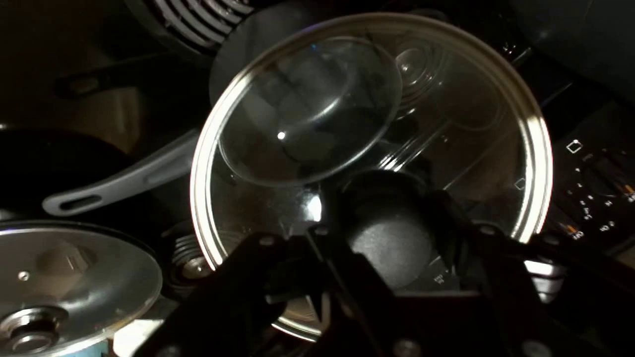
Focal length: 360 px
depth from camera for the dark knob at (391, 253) 155mm
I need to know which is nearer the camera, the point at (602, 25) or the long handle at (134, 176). the long handle at (134, 176)
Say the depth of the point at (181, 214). 512mm
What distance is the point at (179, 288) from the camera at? 606mm
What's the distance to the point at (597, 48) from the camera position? 414mm
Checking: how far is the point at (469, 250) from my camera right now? 126mm
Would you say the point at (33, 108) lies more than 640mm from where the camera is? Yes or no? no
